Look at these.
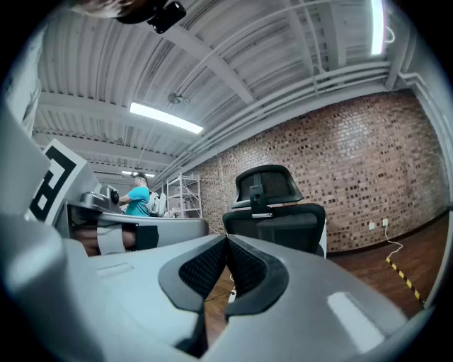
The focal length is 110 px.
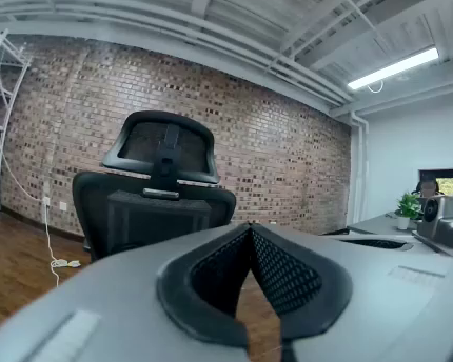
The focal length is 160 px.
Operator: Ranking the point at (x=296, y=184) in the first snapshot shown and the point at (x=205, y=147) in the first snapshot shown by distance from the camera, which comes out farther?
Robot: My answer is the point at (x=205, y=147) in the first snapshot shown.
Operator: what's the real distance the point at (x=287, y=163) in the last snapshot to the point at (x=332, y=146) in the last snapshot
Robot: approx 124 centimeters
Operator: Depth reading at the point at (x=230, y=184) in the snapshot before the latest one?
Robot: 240 centimeters.
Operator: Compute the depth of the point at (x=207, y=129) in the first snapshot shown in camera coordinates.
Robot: The depth is 263 centimeters.
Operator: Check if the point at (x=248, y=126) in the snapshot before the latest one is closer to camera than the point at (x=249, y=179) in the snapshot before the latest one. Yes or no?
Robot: No
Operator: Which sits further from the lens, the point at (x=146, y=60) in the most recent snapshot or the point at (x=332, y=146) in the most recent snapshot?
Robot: That's the point at (x=332, y=146) in the most recent snapshot.
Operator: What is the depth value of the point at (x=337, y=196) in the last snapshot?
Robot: Close to 275 centimeters.
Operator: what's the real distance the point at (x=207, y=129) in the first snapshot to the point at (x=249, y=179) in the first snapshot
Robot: Close to 258 centimeters.
